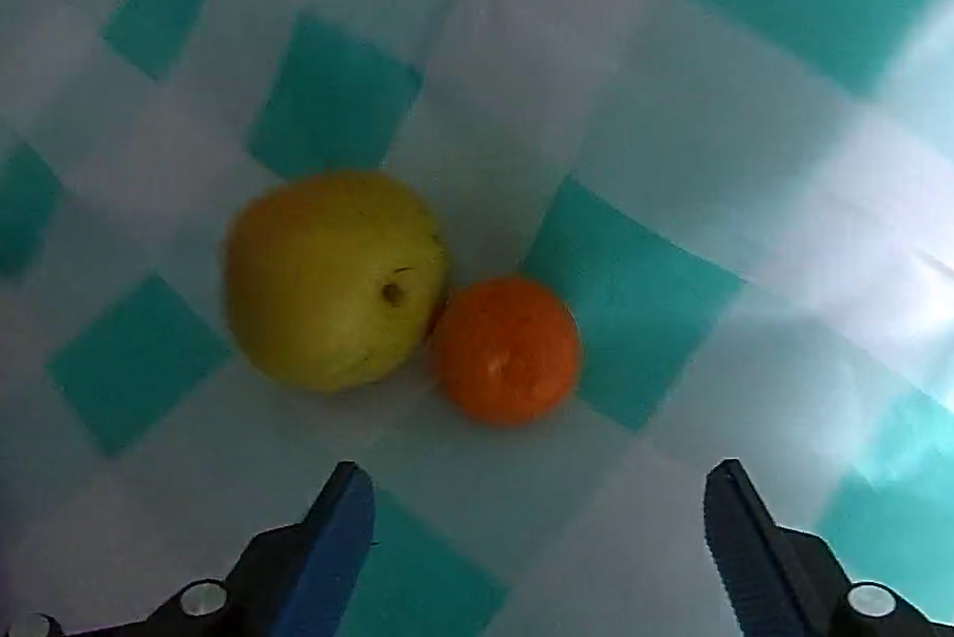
Is it wrong to say that the orange at (505, 349) sits right of the yellow apple from the camera's point of view? Answer: no
If I poke the right side of the orange at (505, 349), as seen in the image, does it move closer to the yellow apple? Answer: yes
